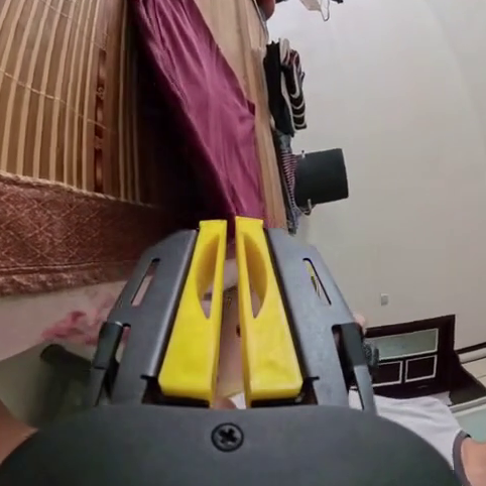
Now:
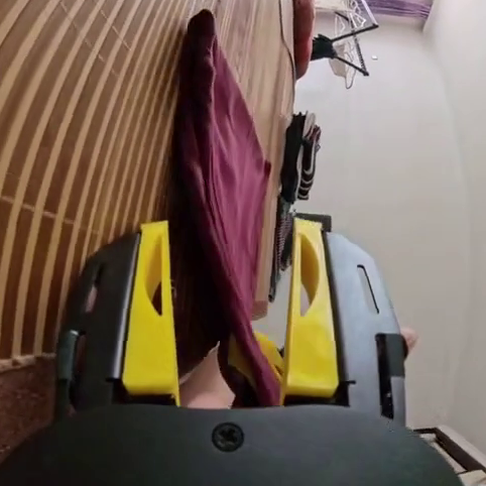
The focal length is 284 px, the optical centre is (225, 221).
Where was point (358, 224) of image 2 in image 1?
[367, 153]
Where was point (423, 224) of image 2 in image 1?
[435, 137]
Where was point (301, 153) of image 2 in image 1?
[284, 79]
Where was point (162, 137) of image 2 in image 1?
[90, 32]
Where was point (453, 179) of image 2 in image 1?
[454, 86]
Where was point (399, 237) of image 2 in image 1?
[414, 155]
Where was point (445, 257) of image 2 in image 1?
[464, 166]
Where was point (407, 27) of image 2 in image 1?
out of view
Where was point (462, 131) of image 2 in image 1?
[451, 36]
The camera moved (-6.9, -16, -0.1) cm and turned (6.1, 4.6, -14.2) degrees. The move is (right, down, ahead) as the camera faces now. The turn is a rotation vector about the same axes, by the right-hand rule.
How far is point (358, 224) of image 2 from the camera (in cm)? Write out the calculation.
In image 1: (367, 153)
Lens distortion: too large to triangulate
Estimated depth: about 432.5 cm
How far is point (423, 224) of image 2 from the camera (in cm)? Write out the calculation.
In image 1: (435, 137)
Lens distortion: too large to triangulate
Estimated depth: about 407.3 cm
